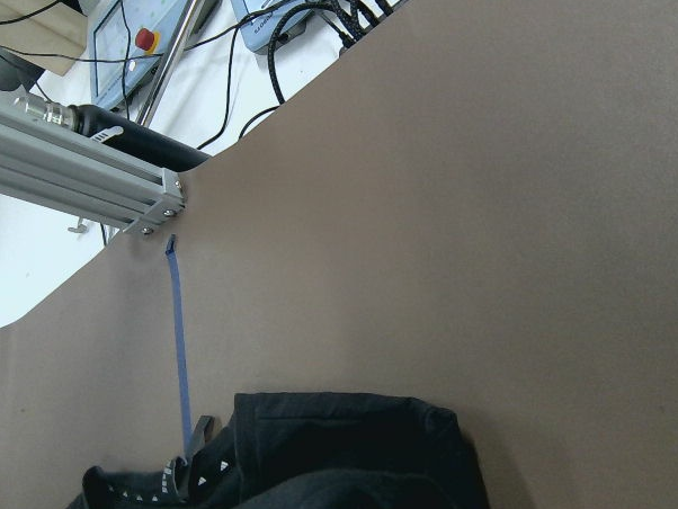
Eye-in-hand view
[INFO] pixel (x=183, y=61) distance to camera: 74 cm
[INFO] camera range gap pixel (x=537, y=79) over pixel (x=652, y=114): 4 cm
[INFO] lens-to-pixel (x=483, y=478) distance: 24 cm
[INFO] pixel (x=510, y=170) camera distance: 27 cm
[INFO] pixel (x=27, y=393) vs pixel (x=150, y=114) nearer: Pixel (x=27, y=393)
